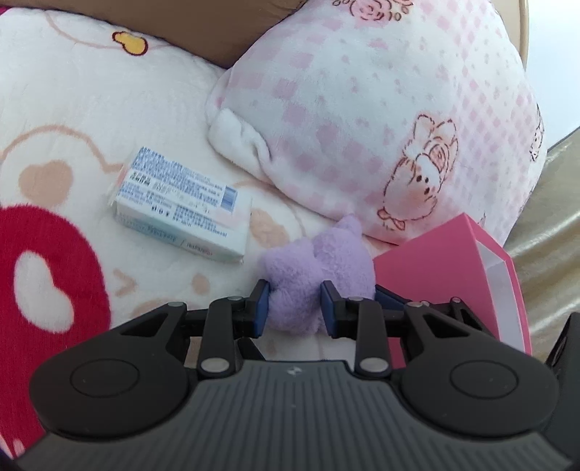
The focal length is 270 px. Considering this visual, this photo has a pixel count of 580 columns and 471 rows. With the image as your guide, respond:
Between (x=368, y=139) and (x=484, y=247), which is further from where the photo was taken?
(x=484, y=247)

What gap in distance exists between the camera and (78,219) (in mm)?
112

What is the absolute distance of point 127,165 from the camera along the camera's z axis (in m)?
0.124

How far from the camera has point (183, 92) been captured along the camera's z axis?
0.634 feet

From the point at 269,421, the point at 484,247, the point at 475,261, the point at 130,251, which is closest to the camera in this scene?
the point at 269,421

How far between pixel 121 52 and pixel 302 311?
0.800 ft

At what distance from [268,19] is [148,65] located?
4.55 inches

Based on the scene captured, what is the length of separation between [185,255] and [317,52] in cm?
17.2

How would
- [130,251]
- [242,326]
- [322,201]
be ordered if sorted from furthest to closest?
1. [322,201]
2. [130,251]
3. [242,326]

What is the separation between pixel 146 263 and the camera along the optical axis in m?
0.132

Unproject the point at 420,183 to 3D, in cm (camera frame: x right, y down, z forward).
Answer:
(13.1, -4.2, 25.4)

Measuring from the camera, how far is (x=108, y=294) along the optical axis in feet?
0.364

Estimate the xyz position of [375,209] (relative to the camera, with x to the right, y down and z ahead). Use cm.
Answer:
(8.1, -1.4, 25.7)

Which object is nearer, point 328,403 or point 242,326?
point 328,403

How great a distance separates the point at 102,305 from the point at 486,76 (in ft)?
1.392

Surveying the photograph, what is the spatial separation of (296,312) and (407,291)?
134 mm

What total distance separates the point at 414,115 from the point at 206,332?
0.244 meters

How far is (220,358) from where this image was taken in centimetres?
6.4

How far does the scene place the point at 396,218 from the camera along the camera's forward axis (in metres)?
0.277

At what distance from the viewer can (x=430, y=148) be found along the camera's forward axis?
24.5 cm

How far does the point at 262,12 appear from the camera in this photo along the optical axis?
0.190 metres

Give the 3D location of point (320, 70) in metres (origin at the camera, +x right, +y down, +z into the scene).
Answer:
(0.021, -0.114, 0.177)

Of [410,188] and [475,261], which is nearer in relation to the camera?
[475,261]
